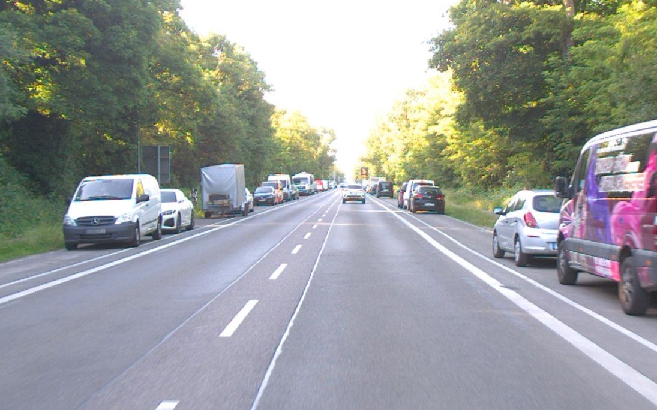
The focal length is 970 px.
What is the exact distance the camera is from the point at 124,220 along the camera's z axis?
25418 mm

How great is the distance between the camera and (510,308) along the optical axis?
12.2 meters

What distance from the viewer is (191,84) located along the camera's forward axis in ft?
186

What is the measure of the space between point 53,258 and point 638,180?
49.0 ft

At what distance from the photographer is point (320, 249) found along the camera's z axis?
23.3 m

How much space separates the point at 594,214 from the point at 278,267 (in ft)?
20.9

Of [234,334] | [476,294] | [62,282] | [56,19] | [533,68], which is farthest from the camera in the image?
[533,68]

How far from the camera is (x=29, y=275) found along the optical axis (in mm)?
17965

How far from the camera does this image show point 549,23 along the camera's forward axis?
45.1 metres

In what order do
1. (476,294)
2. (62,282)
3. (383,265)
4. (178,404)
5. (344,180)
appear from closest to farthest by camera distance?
(178,404), (476,294), (62,282), (383,265), (344,180)

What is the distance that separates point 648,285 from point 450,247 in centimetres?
1348

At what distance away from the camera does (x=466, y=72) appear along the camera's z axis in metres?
46.7

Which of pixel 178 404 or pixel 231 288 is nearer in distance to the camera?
pixel 178 404

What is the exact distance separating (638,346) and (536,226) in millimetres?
9475

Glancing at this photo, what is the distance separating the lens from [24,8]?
4271cm

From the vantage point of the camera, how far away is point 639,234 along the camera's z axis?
11.6 metres

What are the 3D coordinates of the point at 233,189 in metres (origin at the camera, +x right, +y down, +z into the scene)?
(-4.74, -0.77, 48.41)

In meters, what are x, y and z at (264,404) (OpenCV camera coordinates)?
(-0.44, 1.32, 6.79)

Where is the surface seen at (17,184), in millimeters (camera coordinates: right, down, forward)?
(-12069, -771, 38337)

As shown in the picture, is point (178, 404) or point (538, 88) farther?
point (538, 88)

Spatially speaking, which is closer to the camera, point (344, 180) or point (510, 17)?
point (510, 17)

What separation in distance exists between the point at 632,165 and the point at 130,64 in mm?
35813

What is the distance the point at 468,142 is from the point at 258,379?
66.1 metres
